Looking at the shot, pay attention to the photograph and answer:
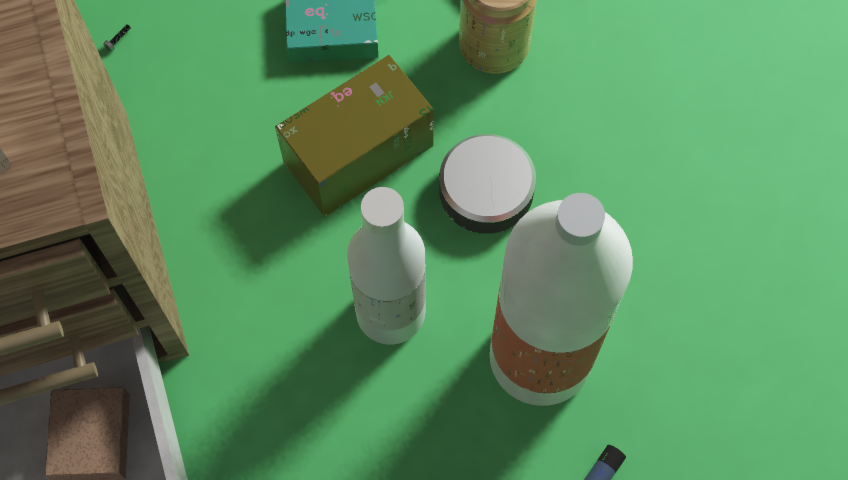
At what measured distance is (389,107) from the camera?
111.6cm

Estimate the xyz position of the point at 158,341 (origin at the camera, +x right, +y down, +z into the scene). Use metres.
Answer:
(-0.225, 0.086, 1.100)

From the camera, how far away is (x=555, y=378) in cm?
101.6

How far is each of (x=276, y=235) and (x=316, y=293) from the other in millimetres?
66

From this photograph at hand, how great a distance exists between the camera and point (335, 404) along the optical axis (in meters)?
1.09

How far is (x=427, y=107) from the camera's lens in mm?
1116

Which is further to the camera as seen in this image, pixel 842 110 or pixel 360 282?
pixel 842 110

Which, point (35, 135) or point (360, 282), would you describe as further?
point (360, 282)

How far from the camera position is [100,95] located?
39.61 inches

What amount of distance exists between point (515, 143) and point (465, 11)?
124 millimetres

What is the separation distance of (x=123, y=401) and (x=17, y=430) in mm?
95

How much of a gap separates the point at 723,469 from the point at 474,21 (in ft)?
1.43

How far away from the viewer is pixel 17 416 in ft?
3.52

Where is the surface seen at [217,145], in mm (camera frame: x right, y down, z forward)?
(-188, -86, 1185)

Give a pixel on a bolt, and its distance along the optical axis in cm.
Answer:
(116, 38), 121.7 cm

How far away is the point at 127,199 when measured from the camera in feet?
3.21

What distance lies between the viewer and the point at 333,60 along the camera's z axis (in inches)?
47.87

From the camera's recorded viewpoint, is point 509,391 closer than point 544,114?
Yes
